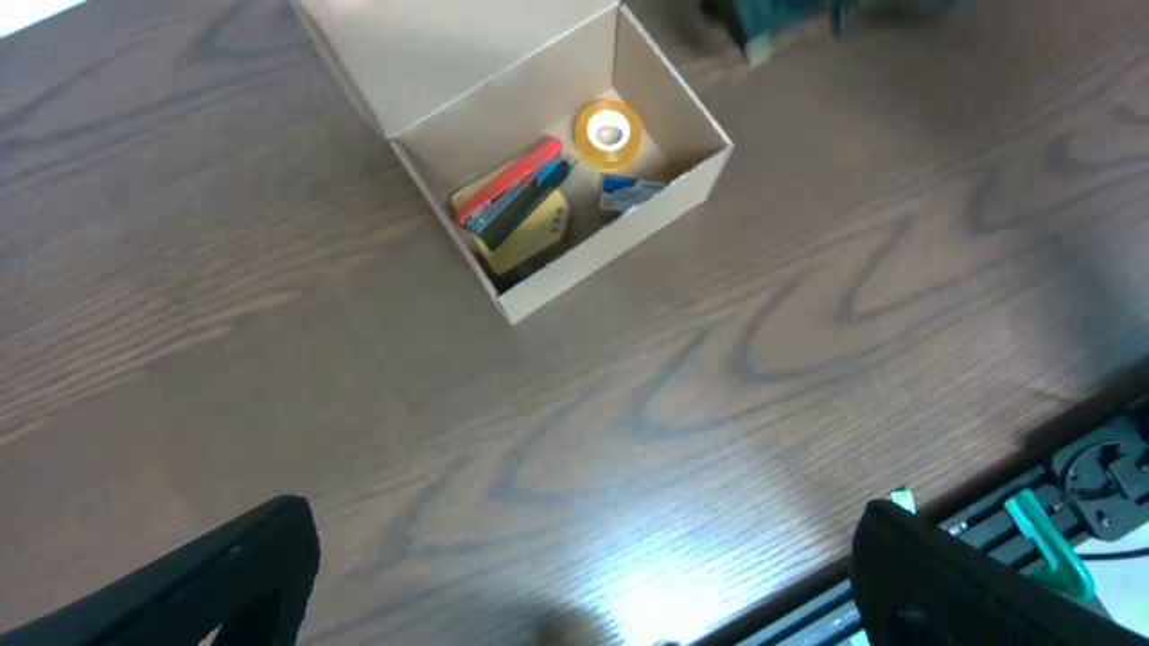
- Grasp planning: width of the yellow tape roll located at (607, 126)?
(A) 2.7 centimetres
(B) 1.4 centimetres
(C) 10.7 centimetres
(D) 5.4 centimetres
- D
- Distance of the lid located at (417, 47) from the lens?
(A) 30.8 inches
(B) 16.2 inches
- B
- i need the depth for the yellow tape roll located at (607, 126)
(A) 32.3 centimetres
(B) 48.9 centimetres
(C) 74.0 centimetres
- B
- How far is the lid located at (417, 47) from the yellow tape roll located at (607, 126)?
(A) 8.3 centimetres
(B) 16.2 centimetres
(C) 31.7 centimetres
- B
